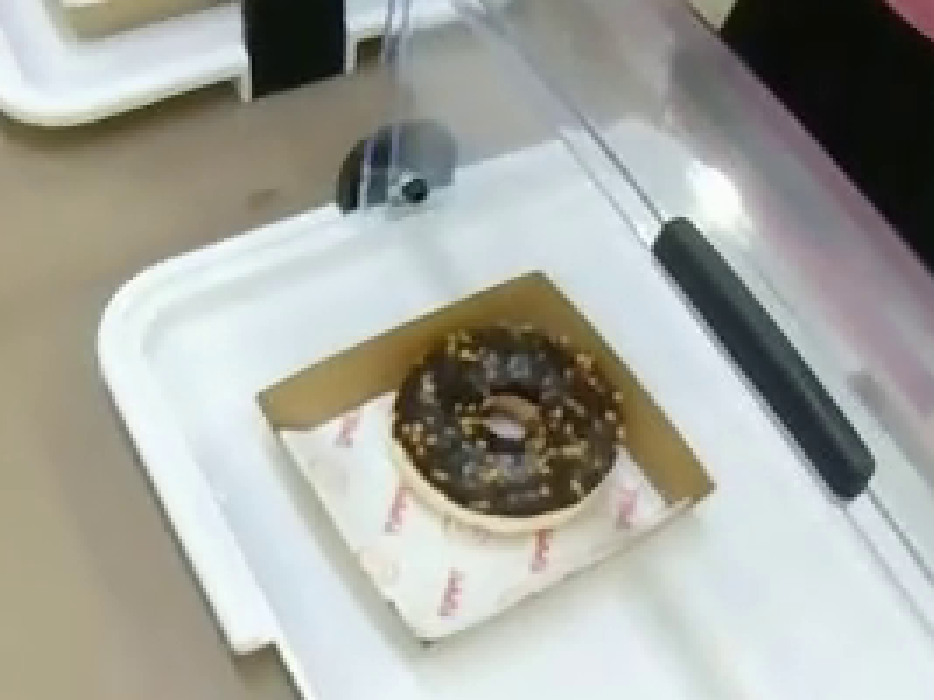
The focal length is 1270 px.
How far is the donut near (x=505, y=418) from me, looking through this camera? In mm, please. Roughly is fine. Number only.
524
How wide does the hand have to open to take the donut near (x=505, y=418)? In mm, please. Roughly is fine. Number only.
93
